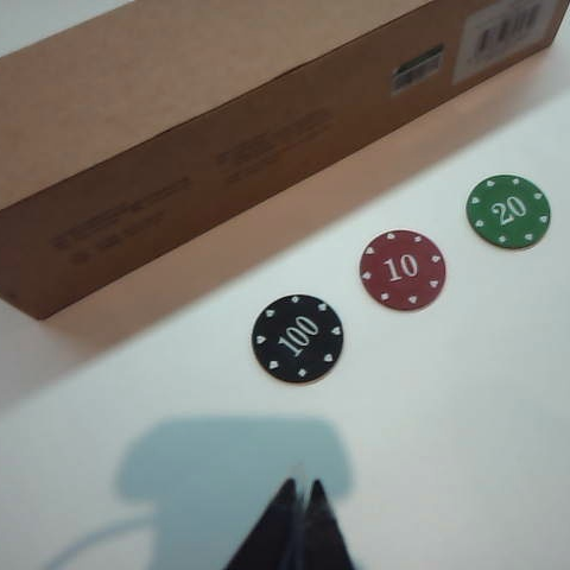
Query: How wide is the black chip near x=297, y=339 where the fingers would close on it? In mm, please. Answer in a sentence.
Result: Width-wise, the black chip near x=297, y=339 comes in at 38mm.
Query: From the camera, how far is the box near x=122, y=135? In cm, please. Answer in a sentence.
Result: The camera is separated from the box near x=122, y=135 by 18.4cm.
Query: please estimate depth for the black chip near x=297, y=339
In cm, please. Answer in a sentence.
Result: Relative to the camera, the black chip near x=297, y=339 sits at a depth of 22.6cm.
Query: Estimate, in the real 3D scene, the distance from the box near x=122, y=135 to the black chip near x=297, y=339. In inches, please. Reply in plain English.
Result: Straight-line distance, the box near x=122, y=135 to the black chip near x=297, y=339: 4.0in.
